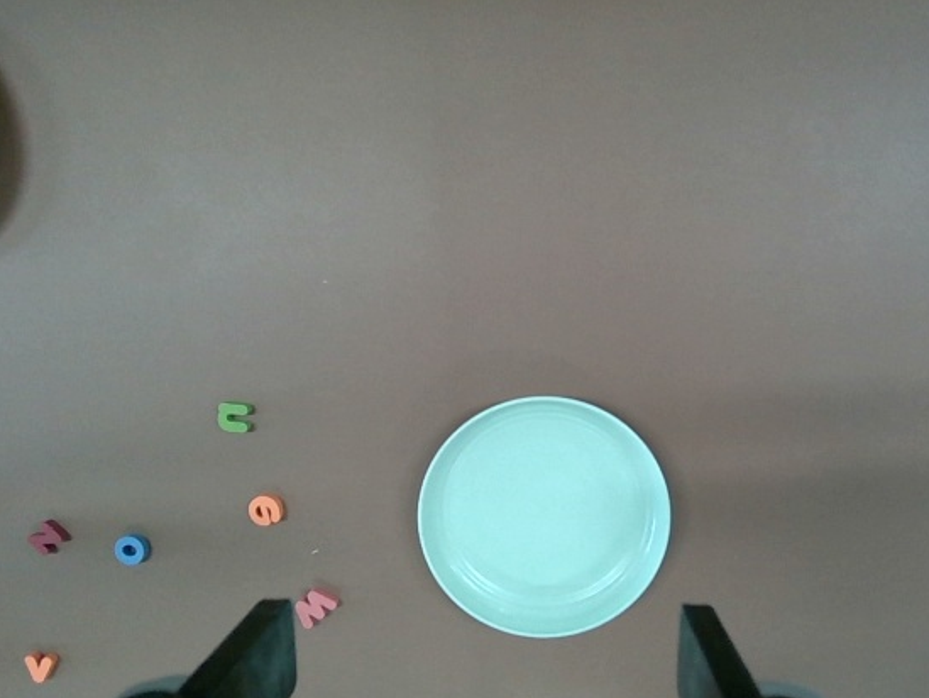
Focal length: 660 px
Query: What's the blue plate seen at 544,504's width?
Result: about 7.8 in
Query: what depth is the blue plate seen at 544,504 at
Result: about 21.1 in
